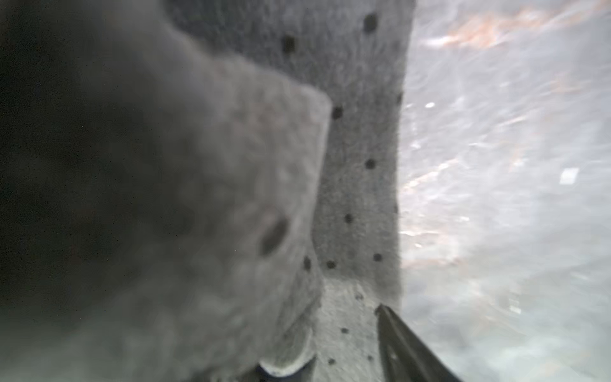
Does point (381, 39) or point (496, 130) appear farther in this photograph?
point (496, 130)

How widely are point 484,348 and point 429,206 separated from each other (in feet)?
0.421

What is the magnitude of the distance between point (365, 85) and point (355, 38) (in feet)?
0.047

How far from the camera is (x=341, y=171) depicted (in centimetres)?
8.6

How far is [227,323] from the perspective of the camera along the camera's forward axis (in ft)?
0.272

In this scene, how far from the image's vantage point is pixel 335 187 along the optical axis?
88 millimetres

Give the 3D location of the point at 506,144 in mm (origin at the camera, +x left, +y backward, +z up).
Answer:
(-92, -97, 20)

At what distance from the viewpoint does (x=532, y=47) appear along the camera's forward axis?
84 millimetres

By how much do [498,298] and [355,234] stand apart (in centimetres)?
11.4

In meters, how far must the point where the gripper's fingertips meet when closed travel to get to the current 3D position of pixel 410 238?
0.061

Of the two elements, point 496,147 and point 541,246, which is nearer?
point 496,147

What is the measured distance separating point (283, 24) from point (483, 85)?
0.268ft

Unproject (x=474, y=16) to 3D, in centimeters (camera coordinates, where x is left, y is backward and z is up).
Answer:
(-6.2, -7.7, 5.9)

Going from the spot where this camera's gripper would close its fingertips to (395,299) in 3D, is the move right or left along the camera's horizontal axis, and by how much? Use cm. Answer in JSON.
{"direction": "right", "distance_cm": 5.1}

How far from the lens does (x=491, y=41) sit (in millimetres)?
81

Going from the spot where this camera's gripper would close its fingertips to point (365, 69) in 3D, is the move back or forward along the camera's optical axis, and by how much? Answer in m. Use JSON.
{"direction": "back", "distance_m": 0.020}

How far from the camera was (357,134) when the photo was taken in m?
0.082

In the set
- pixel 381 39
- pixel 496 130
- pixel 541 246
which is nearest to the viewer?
pixel 381 39

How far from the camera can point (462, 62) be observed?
0.268 feet

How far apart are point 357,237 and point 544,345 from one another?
19.4 cm

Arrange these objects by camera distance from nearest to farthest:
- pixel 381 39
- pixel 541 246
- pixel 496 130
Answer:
pixel 381 39 → pixel 496 130 → pixel 541 246

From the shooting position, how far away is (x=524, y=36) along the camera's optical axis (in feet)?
0.269

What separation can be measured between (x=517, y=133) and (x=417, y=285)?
8.4 cm

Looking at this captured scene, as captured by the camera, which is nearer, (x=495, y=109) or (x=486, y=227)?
(x=495, y=109)

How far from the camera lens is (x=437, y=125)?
0.089 metres

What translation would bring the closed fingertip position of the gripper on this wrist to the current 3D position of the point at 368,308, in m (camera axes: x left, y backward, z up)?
(-0.035, -0.020, -0.009)

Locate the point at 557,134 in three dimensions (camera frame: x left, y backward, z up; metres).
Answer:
(-0.119, -0.100, 0.025)
